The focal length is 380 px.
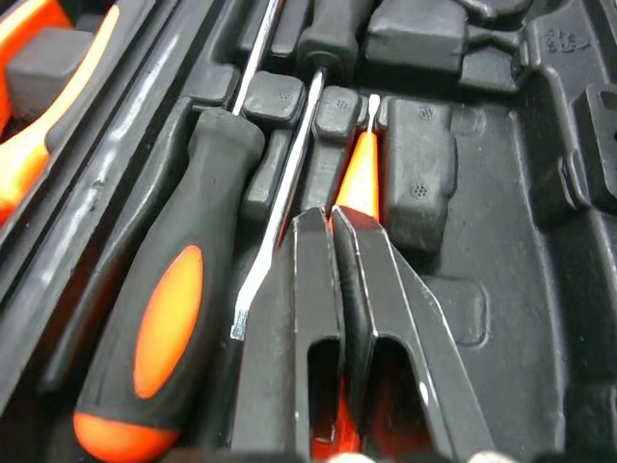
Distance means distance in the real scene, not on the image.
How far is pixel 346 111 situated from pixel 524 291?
0.248 feet

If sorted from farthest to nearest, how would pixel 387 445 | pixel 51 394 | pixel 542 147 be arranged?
pixel 542 147 → pixel 51 394 → pixel 387 445

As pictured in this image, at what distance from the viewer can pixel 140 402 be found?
74 millimetres

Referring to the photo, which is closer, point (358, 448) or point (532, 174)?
point (358, 448)

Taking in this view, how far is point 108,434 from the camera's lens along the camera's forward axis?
72mm

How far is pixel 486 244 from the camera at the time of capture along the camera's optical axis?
0.378ft

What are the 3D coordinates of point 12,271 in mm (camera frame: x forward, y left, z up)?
(92, 73, -10)

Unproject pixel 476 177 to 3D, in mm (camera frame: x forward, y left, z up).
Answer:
(128, -57, 18)

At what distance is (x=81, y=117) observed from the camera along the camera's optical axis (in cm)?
10.6

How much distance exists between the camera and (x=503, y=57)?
0.144 meters

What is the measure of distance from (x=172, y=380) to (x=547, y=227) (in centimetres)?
11.2

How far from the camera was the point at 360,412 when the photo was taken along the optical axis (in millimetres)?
65

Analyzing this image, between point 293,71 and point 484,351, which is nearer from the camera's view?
point 484,351

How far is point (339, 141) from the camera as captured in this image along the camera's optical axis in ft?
0.382

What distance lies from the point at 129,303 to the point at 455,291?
0.085m

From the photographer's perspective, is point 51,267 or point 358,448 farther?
point 51,267

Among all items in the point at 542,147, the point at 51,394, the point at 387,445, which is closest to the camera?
the point at 387,445

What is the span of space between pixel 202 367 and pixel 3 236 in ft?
0.196

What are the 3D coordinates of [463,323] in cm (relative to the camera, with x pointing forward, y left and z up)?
(10.2, -4.2, -2.5)

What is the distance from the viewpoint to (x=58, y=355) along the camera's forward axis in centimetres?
8.4

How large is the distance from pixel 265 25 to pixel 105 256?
101 mm

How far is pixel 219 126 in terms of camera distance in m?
0.112
